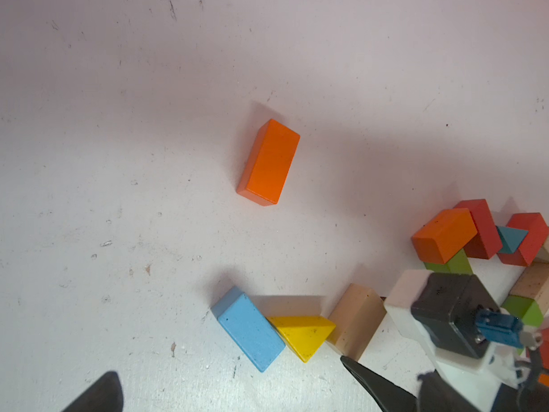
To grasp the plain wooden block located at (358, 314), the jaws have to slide right.
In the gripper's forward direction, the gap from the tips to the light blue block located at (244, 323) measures 11.1 centimetres.
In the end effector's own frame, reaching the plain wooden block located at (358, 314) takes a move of 8.2 centimetres right, 10.3 centimetres down and 14.0 centimetres forward.
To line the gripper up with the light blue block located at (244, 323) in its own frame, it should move 1.6 centimetres left and 8.4 centimetres down.
